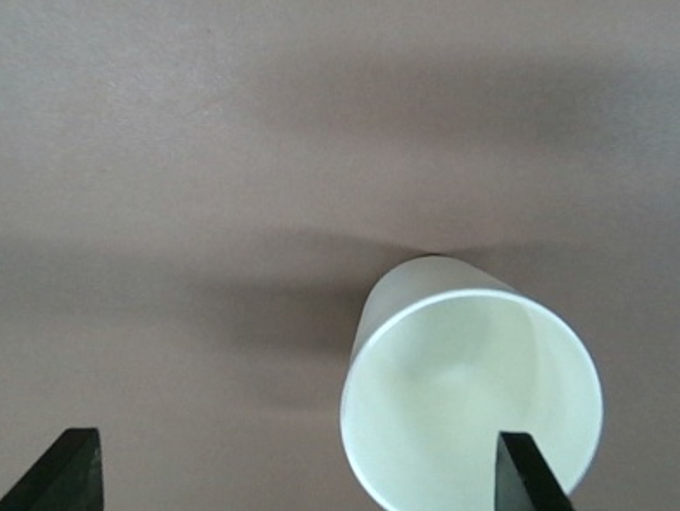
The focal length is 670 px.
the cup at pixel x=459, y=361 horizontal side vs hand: right
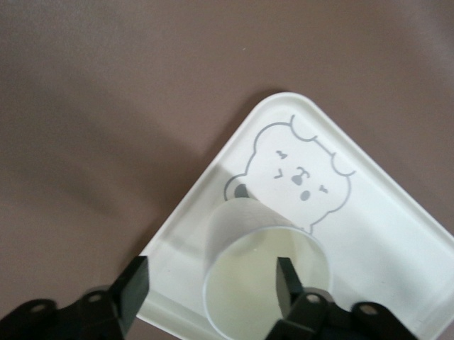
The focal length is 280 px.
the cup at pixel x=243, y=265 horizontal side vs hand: right
